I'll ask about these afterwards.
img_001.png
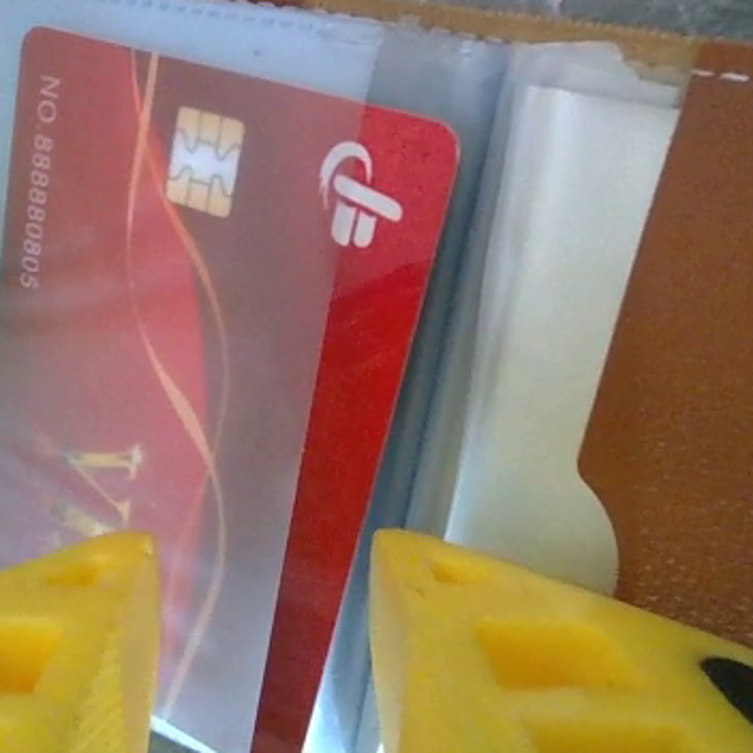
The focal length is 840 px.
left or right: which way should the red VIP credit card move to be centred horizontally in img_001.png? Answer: Right.
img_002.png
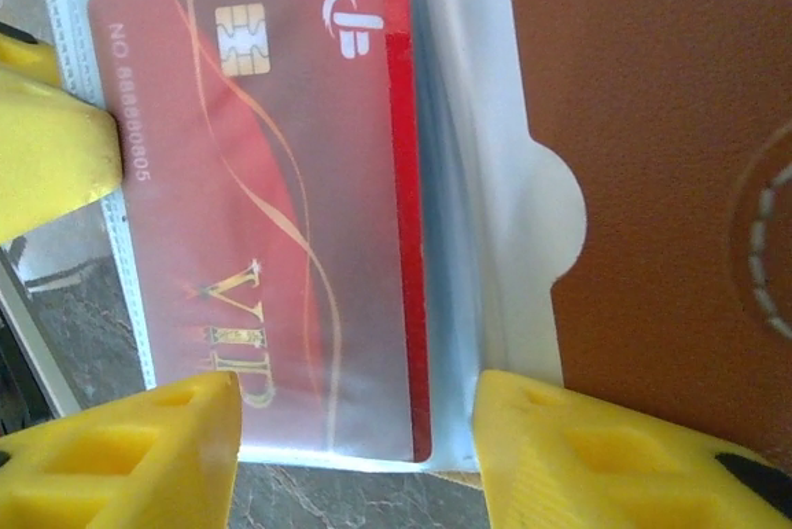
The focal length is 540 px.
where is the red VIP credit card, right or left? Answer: Left.
